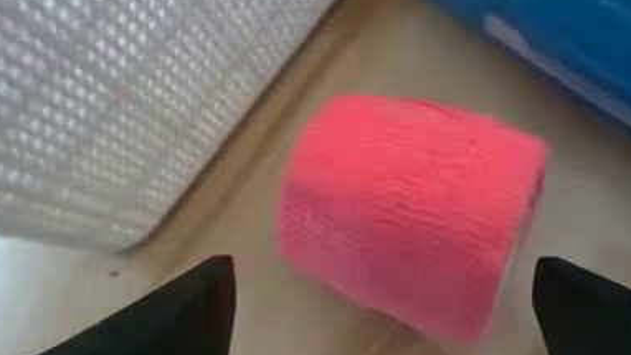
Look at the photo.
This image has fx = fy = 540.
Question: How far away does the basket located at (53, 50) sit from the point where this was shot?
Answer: 11.0 cm

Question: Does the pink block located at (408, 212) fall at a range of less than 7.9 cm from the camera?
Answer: no

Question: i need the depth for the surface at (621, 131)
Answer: 14.2 cm

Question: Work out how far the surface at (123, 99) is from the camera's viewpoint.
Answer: 13.1 cm

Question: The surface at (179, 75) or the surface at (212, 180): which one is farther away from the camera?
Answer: the surface at (212, 180)

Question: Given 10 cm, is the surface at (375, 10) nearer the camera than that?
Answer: no

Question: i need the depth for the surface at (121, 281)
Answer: 16.7 cm

